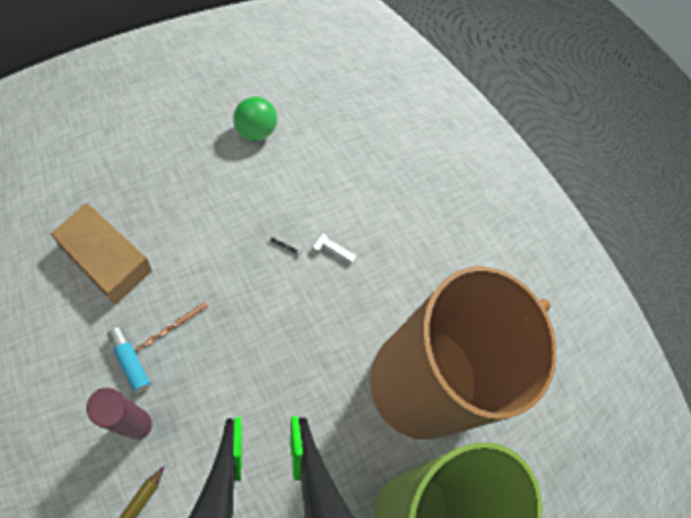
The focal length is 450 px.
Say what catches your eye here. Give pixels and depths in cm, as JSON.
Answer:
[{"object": "hex key", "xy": [332, 248], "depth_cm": 36.9}, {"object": "cylinder", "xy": [118, 414], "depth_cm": 20.9}, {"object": "battery", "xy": [128, 360], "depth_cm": 28.4}, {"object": "box", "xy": [103, 252], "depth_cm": 30.6}, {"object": "mug", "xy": [472, 354], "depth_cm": 34.6}, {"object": "cup", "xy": [464, 517], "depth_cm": 26.9}]

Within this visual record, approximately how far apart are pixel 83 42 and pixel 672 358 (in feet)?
7.10

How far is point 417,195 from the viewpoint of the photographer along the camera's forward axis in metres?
0.42

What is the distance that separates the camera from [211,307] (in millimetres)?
331

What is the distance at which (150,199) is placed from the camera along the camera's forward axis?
364mm

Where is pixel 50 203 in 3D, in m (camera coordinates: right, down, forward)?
(-0.265, -0.054, 0.341)

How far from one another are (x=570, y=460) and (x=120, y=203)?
0.46m

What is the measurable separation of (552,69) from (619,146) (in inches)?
22.63

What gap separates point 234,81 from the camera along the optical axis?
453 mm

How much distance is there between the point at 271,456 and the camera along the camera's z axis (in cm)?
29.0

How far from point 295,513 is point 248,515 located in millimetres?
33

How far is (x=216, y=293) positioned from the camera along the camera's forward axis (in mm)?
337

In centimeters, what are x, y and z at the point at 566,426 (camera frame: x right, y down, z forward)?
(20.2, 14.1, 34.8)

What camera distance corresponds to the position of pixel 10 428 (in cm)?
24.8

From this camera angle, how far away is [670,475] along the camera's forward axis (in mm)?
348
